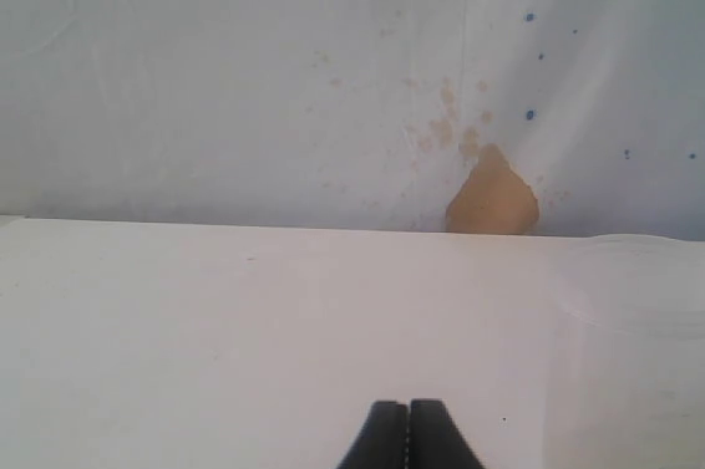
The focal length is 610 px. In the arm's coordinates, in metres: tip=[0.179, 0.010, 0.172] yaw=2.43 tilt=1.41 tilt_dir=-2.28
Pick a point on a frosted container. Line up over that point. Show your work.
Frosted container: pixel (635, 375)
Going straight down, the gripper lands: below the picture
Offset right in the picture ≈ 0.114 m
Offset up in the picture ≈ 0.147 m
Picture right, in the arm's axes = (cos(yaw), sin(yaw)) = (cos(2.43), sin(2.43)) = (-0.757, 0.653)
Picture up, in the arm's axes = (-sin(yaw), cos(yaw)) = (-0.653, -0.757)
Move = offset right × picture right + offset up × picture up = 0.114 × (-0.757, 0.653) + 0.147 × (-0.653, -0.757) = (-0.182, -0.037) m
Target = tip + move = (0.179, 0.010) + (-0.182, -0.037) = (-0.003, -0.027) m
Distance to move = √((-0.182)² + (-0.037)²) = 0.186 m
Already lined up (within 0.02 m)? 0.186 ≥ 0.02, so no
